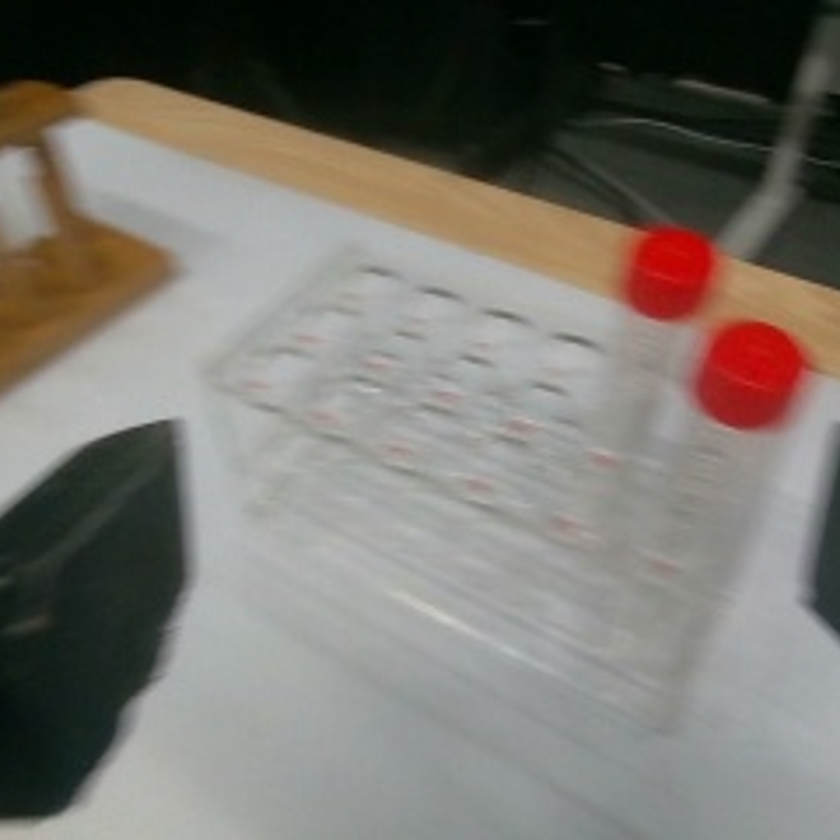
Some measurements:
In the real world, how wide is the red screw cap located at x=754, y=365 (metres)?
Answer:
Side to side, the width of the red screw cap located at x=754, y=365 is about 0.017 m.
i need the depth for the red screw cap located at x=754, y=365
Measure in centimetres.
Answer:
The red screw cap located at x=754, y=365 lies at roughly 13.8 cm from the camera.
